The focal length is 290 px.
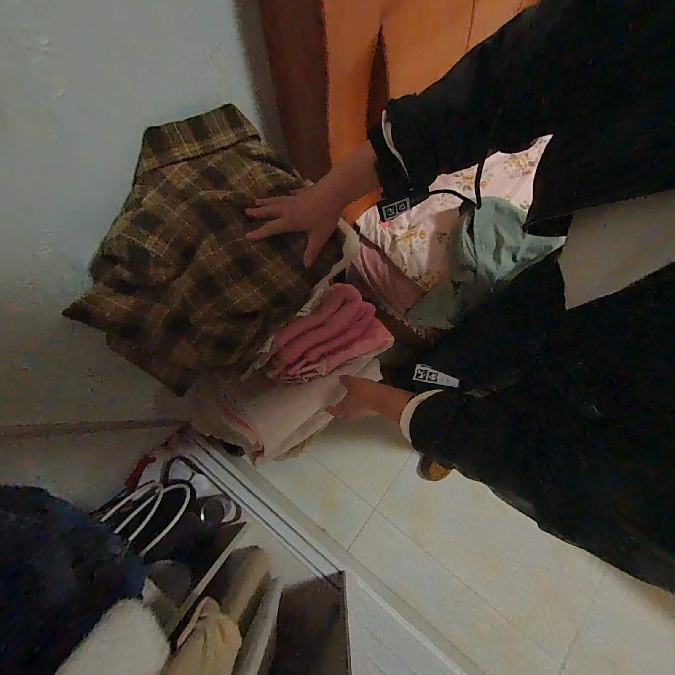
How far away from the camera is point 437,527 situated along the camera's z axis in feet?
3.927

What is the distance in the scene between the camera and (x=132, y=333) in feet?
1.365

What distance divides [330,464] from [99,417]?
2.862 feet

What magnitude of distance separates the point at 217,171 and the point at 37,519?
700 millimetres

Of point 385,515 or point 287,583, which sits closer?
point 287,583

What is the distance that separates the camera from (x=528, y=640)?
1014 millimetres

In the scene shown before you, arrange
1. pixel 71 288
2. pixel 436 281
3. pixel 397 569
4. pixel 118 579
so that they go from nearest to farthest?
pixel 71 288
pixel 118 579
pixel 436 281
pixel 397 569

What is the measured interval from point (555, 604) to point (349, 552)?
2.624ft

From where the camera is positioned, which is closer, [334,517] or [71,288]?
[71,288]

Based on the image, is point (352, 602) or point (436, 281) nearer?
point (436, 281)

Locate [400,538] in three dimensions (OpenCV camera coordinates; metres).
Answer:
(0.255, 0.807, 1.153)

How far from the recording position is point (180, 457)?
3.356 feet

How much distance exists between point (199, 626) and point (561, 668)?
1279 mm

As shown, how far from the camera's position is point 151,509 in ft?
2.859

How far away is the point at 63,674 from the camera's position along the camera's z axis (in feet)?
1.048

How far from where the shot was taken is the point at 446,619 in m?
1.009

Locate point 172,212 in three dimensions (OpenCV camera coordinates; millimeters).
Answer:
(-235, -181, 410)

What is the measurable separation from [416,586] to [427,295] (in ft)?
3.513

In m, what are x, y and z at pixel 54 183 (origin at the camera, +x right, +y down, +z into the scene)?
(-0.367, -0.201, 0.371)

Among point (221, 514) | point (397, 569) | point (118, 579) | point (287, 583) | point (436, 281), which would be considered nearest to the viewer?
point (118, 579)

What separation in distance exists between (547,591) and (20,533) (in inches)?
63.73

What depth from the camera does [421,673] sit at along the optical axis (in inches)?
32.52

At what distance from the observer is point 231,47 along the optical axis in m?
0.464
